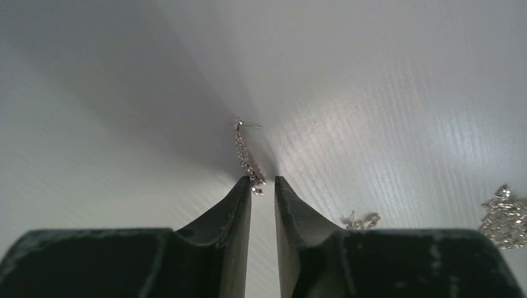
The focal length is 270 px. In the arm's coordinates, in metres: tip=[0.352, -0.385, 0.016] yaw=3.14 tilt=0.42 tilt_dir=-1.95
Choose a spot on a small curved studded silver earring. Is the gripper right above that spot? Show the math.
Small curved studded silver earring: pixel (251, 171)
Going straight down, the gripper lands at: (261, 180)
Gap right in the picture ≈ -0.005 m
Gap up in the picture ≈ 0.006 m
Picture right, in the arm's axes = (cos(yaw), sin(yaw)) = (cos(3.14), sin(3.14)) = (-1.000, 0.002)
Picture up, in the arm's axes = (-sin(yaw), cos(yaw)) = (-0.002, -1.000)
Move = gap right × picture right + gap up × picture up = -0.005 × (-1.000, 0.002) + 0.006 × (-0.002, -1.000) = (0.005, -0.006) m
Goal = tip + move = (0.352, -0.385) + (0.005, -0.006) = (0.357, -0.391) m
Distance to move = √(0.005² + (-0.006)²) = 0.008 m
Lined up (within 0.02 m)? 0.008 < 0.02, so yes
